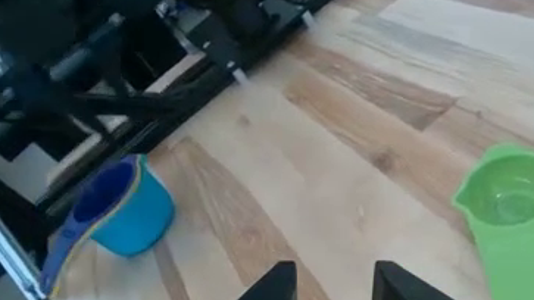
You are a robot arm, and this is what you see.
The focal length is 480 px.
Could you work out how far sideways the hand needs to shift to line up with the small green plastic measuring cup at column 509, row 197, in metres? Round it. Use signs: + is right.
0.11
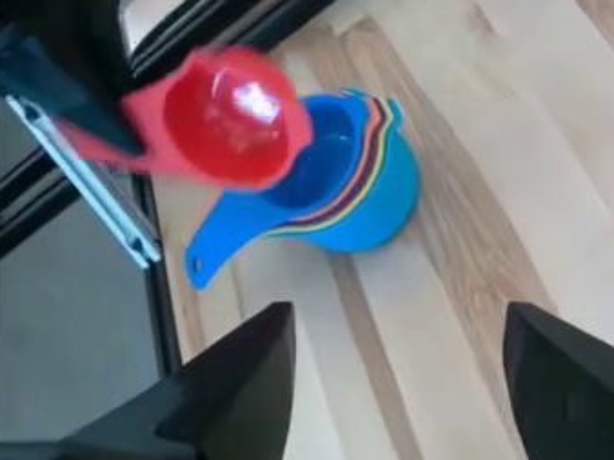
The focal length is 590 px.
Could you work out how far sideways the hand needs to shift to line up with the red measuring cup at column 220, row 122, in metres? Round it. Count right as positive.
-0.07
